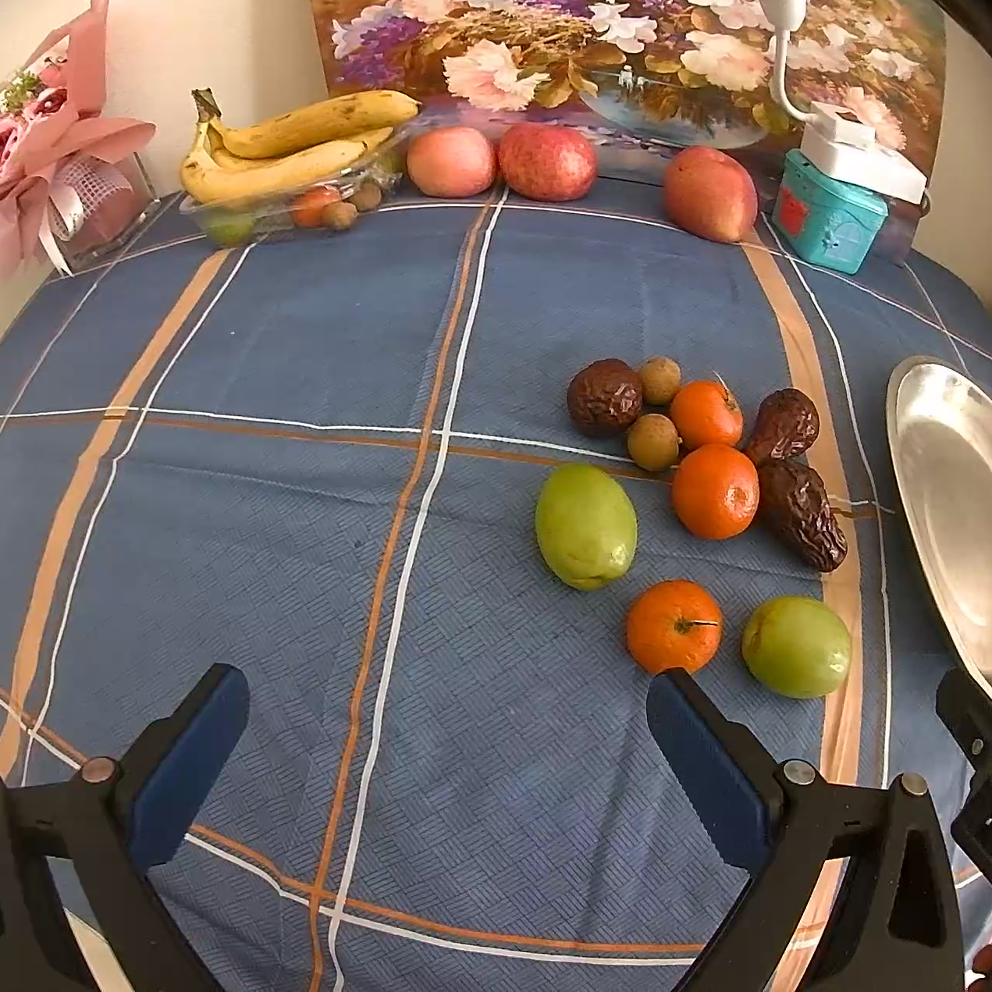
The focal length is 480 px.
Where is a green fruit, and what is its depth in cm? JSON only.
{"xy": [584, 514], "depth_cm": 16.2}
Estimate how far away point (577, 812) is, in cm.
14.5
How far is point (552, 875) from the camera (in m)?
0.136
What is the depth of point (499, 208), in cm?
29.5
